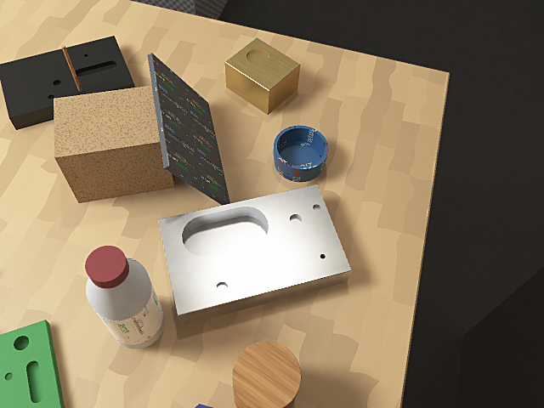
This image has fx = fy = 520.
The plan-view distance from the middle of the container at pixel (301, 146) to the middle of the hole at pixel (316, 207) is 8.3 cm.
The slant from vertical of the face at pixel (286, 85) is 0 deg.
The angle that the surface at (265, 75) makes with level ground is 0 deg.
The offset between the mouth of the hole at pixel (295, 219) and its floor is 0.6 cm.
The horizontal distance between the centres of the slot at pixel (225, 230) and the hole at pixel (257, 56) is 24.1 cm.
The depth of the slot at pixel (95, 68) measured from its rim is 0.6 cm.
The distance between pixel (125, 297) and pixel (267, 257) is 15.6 cm.
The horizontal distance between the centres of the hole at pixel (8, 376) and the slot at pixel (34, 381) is 2.4 cm.
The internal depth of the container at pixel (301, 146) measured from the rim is 2.3 cm.
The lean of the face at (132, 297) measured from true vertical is 24 deg.
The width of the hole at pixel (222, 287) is 1.1 cm.
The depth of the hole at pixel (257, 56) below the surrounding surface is 0.4 cm.
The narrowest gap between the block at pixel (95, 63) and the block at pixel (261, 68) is 11.3 cm.
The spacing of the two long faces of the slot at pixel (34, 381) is 1.1 cm.
